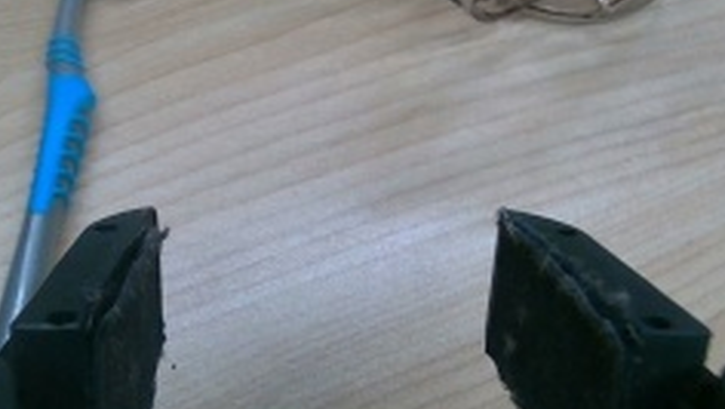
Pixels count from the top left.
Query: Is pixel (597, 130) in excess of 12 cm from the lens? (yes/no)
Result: yes
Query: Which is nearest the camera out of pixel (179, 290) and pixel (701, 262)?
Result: pixel (179, 290)
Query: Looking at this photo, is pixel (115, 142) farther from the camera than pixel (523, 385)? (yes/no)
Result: yes
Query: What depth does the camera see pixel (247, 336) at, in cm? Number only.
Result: 13.3
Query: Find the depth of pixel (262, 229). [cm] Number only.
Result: 14.7
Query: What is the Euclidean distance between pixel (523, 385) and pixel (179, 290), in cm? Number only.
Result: 7.3
